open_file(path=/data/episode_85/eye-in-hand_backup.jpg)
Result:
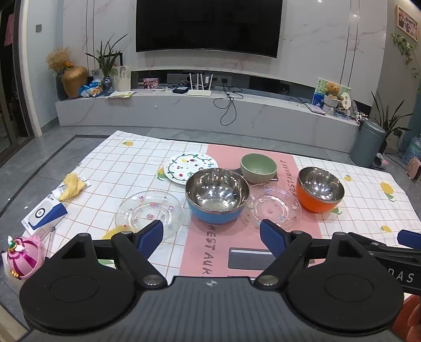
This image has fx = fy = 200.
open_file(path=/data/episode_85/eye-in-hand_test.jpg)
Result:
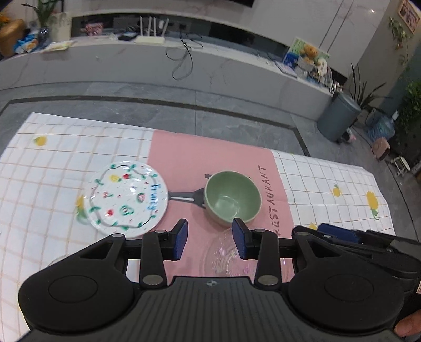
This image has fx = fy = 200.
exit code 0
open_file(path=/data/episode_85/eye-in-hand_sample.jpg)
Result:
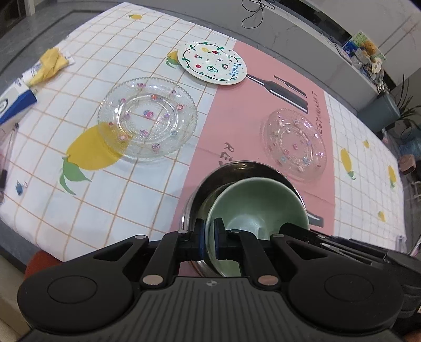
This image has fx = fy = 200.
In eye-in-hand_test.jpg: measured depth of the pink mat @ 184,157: 15 inches
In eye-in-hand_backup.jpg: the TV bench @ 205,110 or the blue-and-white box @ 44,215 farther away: the TV bench
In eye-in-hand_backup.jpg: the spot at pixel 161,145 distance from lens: 24 inches
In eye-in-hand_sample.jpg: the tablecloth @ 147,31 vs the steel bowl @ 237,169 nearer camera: the steel bowl
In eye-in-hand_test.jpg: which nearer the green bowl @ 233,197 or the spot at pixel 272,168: the green bowl @ 233,197
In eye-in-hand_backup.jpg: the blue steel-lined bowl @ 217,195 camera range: 16 inches
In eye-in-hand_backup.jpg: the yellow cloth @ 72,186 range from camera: 16 inches
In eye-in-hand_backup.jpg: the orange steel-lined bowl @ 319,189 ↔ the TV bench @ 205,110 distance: 48 inches
